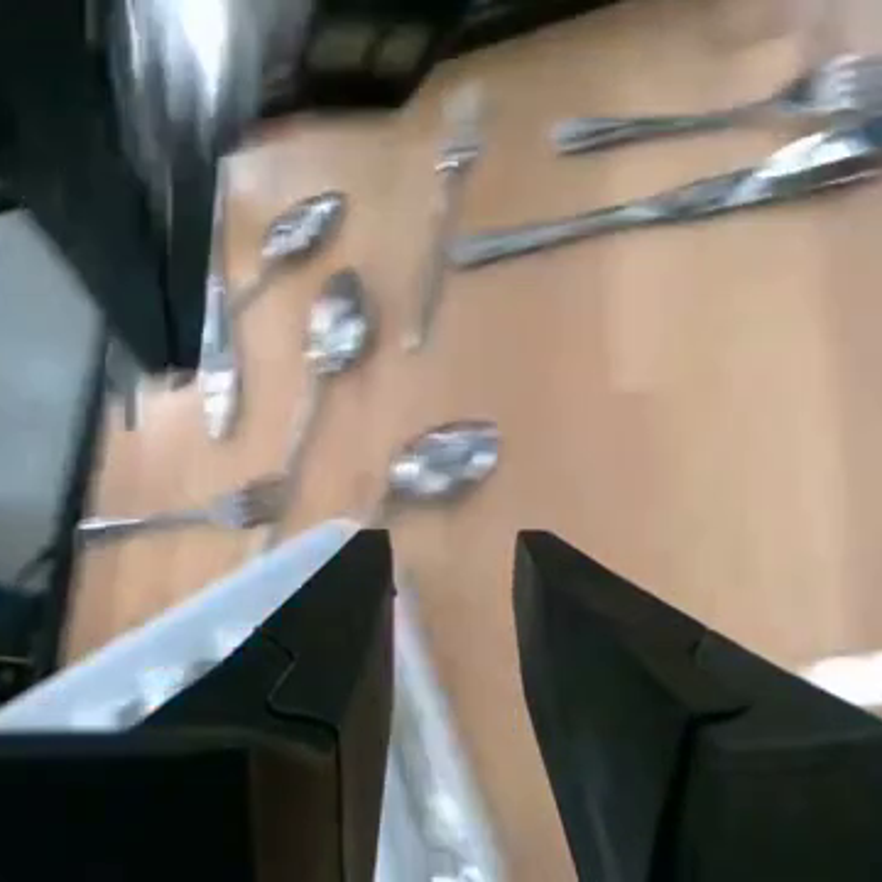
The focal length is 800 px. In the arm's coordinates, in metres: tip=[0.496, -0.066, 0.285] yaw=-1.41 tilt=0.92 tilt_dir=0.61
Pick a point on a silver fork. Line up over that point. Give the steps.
Silver fork: pixel (851, 86)
Going straight down, the gripper lands at: (739, 734)
Offset right in the image ≈ 0.107 m
Offset up in the image ≈ 0.289 m
Image right, in the arm's axes = (cos(yaw), sin(yaw)) = (cos(-1.41), sin(-1.41)) = (0.160, -0.987)
Image up, in the arm's axes = (-sin(yaw), cos(yaw)) = (0.987, 0.160)
Move = offset right * image right + offset up * image up = 0.107 * (0.160, -0.987) + 0.289 * (0.987, 0.160) = (0.302, -0.059) m
Goal = tip + move = (0.496, -0.066) + (0.302, -0.059) = (0.798, -0.125) m
Length of the move = sqrt(0.302^2 + (-0.059)^2) = 0.308 m
Lined up to begin with (within 0.02 m)? 0.308 >= 0.02, so no
